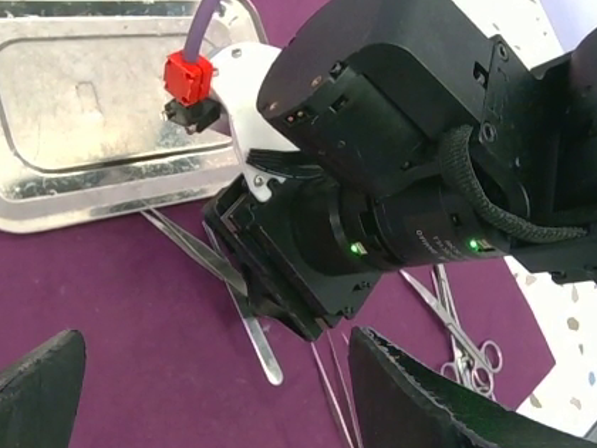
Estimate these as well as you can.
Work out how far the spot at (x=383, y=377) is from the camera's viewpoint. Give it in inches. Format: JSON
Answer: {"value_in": 4.5}
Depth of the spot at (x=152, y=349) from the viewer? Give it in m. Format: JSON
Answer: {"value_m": 0.338}
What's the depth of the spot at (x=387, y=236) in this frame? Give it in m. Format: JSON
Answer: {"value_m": 0.247}
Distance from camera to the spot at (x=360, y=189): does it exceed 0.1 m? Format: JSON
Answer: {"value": true}
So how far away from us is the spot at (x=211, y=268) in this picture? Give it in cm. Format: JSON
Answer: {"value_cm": 37.3}
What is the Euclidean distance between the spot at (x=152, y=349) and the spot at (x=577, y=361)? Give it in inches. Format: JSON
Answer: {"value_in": 17.7}
